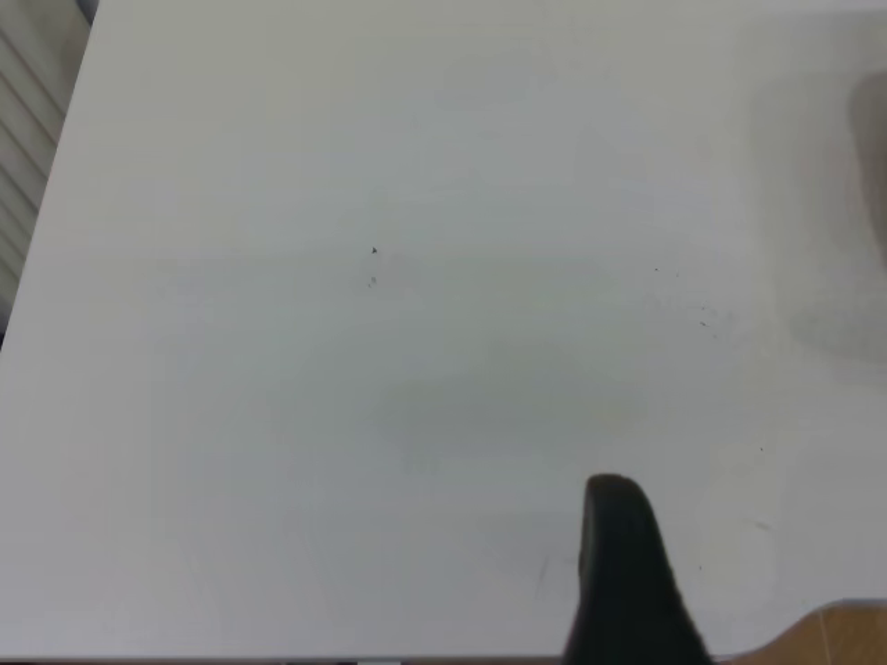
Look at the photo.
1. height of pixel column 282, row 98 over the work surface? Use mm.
0
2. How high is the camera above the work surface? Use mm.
425
